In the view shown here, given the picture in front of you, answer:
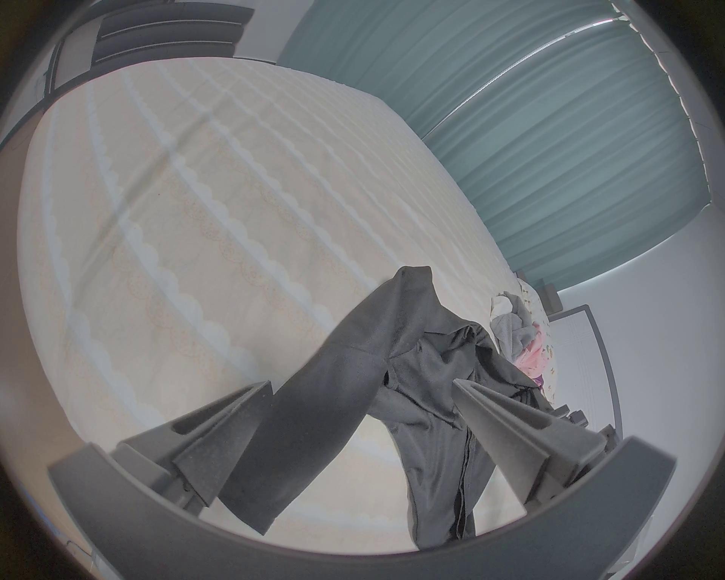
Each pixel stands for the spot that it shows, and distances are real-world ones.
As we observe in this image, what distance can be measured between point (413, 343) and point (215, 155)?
31.7cm

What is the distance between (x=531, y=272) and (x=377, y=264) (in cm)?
183.4

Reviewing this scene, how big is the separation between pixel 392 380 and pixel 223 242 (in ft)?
0.700

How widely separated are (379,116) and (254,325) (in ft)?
2.976

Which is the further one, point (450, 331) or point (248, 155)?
point (450, 331)

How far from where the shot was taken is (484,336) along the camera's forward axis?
330 millimetres

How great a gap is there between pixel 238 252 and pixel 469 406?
19.8cm

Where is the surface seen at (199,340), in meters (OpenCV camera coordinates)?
(-0.117, 0.037, 0.113)

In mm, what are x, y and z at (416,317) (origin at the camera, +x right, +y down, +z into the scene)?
(61, 30, 212)

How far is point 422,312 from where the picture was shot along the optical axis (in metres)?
0.217

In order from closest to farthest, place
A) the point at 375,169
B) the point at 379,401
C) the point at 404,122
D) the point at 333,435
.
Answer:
the point at 333,435 < the point at 379,401 < the point at 375,169 < the point at 404,122

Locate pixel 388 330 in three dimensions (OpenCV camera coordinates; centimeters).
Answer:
(2.7, 4.1, 19.6)

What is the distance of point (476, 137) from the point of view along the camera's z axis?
1001 millimetres

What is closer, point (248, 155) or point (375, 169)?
point (248, 155)

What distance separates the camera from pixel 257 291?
0.154 metres

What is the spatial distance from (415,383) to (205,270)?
0.802 feet

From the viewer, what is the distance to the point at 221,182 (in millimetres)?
162

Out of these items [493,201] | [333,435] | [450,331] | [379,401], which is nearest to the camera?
[333,435]

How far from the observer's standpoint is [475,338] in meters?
0.315

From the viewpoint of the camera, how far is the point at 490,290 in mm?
571

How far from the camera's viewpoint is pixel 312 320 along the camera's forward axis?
177mm

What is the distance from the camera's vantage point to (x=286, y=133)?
25.0 cm

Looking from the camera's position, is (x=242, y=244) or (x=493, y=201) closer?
(x=242, y=244)
